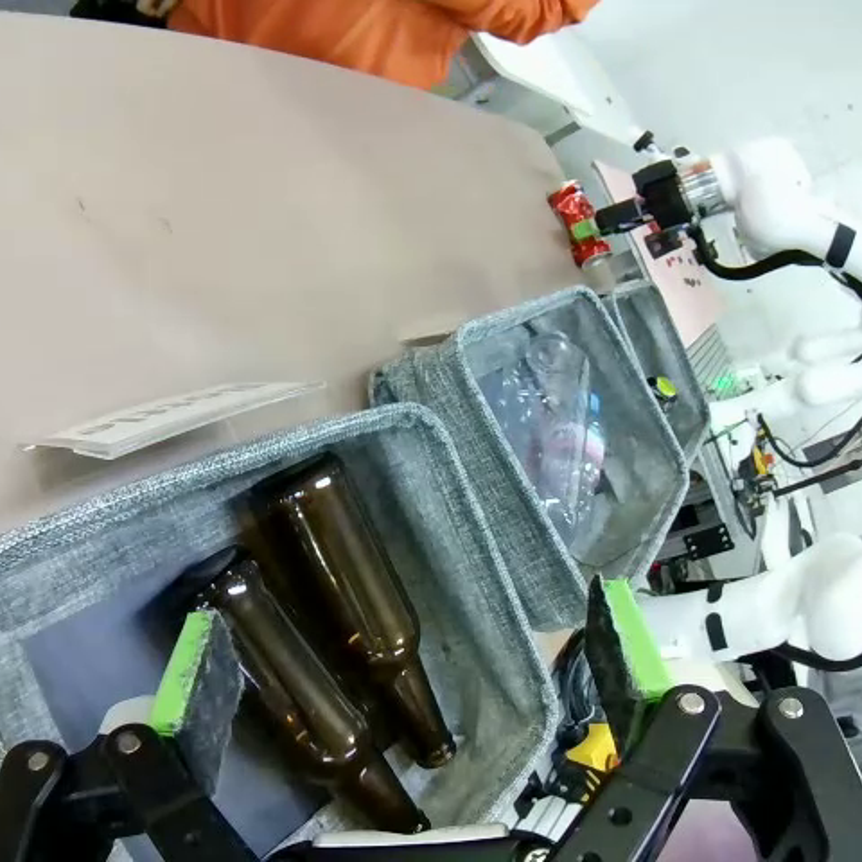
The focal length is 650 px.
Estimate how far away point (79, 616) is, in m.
0.263
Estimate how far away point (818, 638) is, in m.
0.682
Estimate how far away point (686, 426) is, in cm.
86.9
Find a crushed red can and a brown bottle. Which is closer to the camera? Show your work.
Crushed red can: at (571, 205), depth ≈ 86.8 cm
Brown bottle: at (307, 503), depth ≈ 32.2 cm
Comparison: 32.2 < 86.8
Closer to the camera: brown bottle
